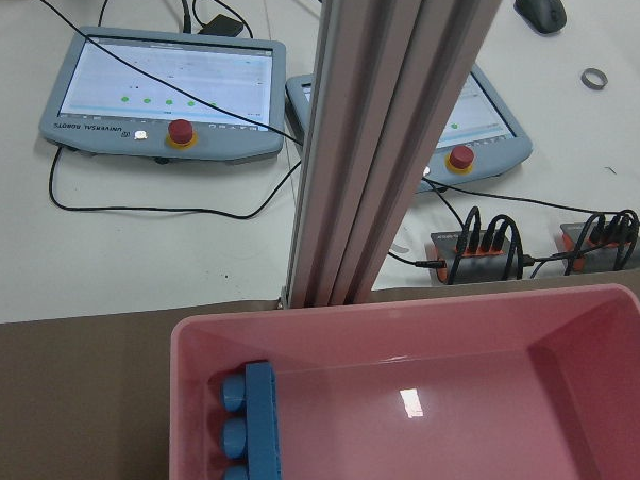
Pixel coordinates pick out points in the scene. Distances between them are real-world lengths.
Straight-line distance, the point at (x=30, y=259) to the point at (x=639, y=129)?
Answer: Roughly 87.5 cm in a straight line.
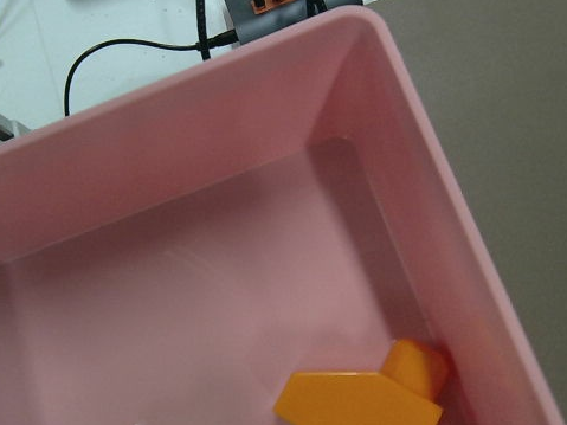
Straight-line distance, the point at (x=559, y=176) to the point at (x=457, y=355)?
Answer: Roughly 10.9 cm in a straight line.
